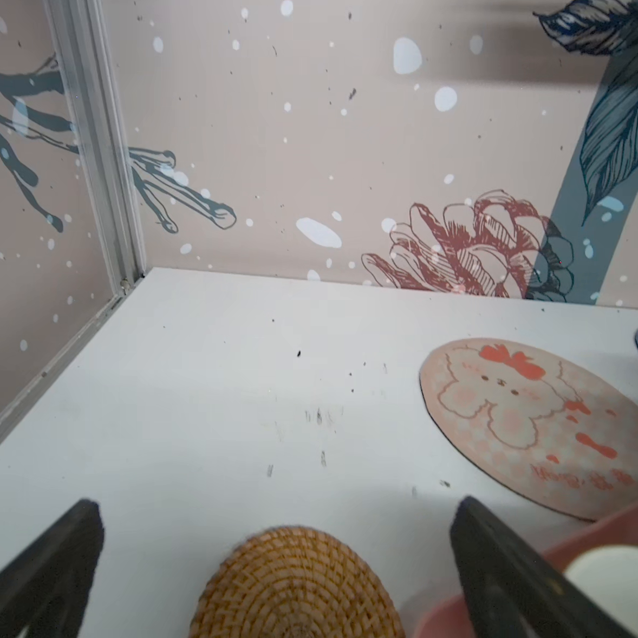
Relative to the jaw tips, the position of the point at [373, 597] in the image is lower.
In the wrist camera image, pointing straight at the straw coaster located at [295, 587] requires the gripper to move down.
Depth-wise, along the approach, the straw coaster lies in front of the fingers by 5.0cm.
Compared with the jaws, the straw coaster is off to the right.
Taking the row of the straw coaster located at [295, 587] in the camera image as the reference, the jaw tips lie above it.
